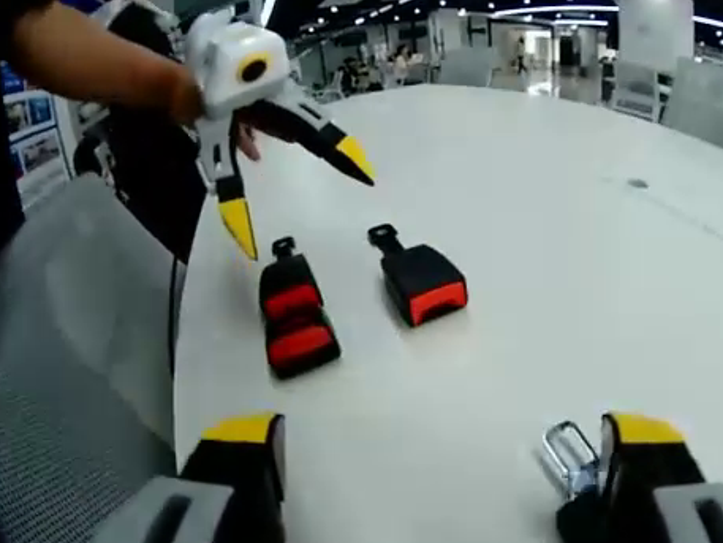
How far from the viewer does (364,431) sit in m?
0.183

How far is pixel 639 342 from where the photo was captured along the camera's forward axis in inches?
6.71

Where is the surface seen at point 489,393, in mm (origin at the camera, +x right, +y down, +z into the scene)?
(75, 75, 182)

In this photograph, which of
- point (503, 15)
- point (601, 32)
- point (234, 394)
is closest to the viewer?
point (234, 394)

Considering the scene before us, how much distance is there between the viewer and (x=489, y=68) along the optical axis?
128.2 cm

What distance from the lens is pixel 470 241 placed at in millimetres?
316

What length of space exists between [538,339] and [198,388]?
0.859 ft

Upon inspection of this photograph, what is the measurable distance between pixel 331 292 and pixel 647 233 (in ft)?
1.119

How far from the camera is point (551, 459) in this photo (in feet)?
0.445

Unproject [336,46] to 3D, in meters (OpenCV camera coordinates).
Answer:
(-0.658, -4.038, 5.077)

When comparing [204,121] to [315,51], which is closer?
[204,121]

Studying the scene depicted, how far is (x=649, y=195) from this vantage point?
32.2 centimetres

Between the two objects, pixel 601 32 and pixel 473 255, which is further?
pixel 601 32

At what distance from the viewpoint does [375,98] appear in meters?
1.366

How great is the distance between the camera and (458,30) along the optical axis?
470.4 cm

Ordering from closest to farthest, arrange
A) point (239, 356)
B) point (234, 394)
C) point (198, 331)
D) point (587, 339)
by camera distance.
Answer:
point (587, 339) → point (234, 394) → point (239, 356) → point (198, 331)

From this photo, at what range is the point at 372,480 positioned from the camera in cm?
15.6

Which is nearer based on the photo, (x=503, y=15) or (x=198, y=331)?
(x=198, y=331)

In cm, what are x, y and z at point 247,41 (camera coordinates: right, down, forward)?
(-9.6, -17.0, 19.9)

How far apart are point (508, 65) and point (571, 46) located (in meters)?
1.249

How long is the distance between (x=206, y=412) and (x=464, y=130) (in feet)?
2.313

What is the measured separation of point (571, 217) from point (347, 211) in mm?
276

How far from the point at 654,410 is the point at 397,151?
1.934 ft
